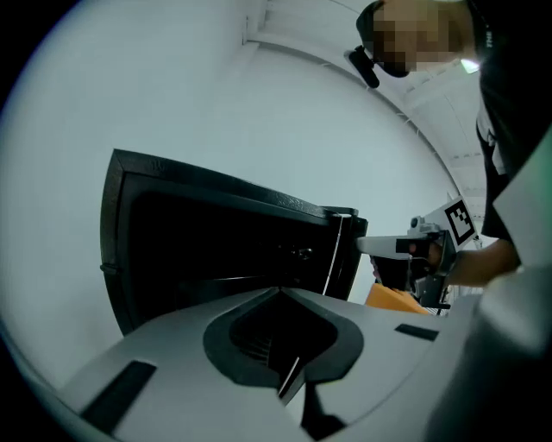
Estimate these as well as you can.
Checking: how far is the spot at [260, 163] from my camera right now? Approximately 83.0 cm.
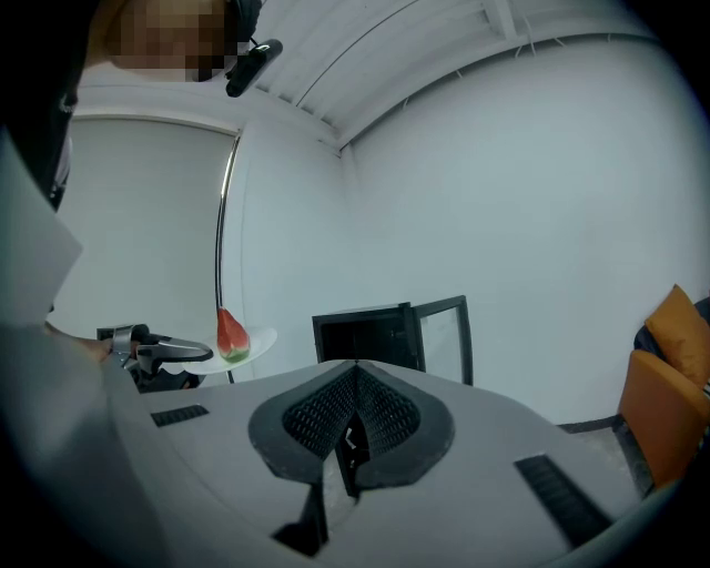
Checking: how far is the spot at [284, 362] from my camera right now? Approximately 89.5 cm.
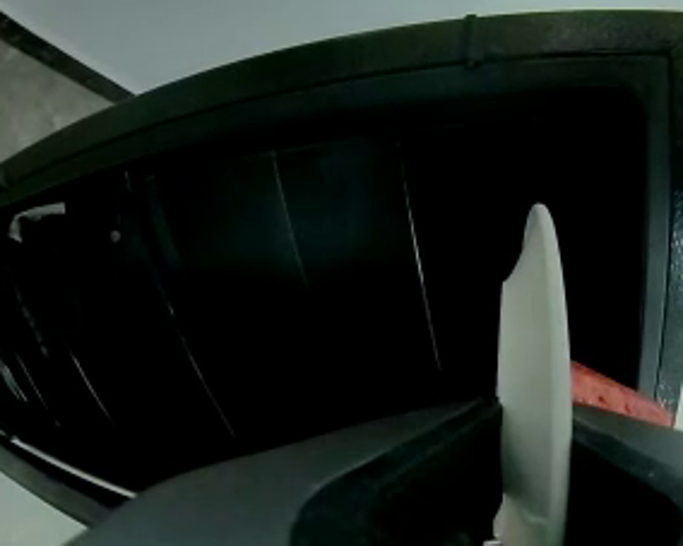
Checking: how far is the spot at [520, 73] from my camera right now? Approximately 12.6 cm.
